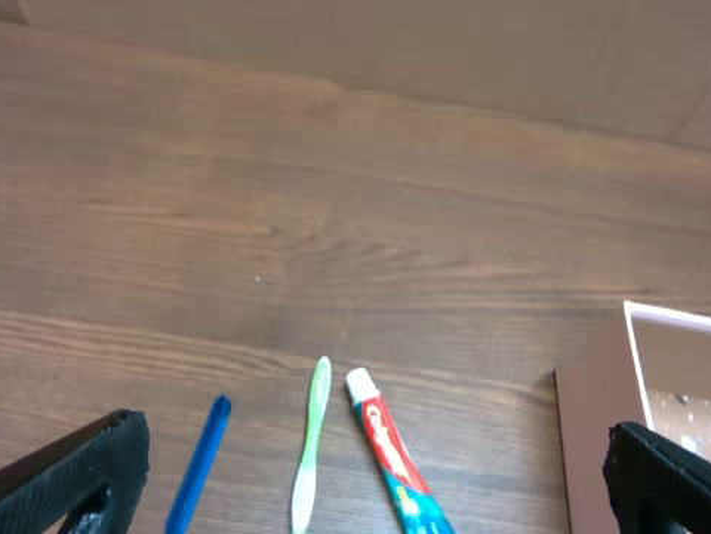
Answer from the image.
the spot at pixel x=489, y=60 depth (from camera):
21.4 inches
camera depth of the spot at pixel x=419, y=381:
14.4 inches
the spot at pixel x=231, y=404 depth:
13.3 inches
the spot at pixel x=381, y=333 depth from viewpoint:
15.2 inches
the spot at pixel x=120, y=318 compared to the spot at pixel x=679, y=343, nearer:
The spot at pixel x=679, y=343
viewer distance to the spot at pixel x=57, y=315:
14.3 inches
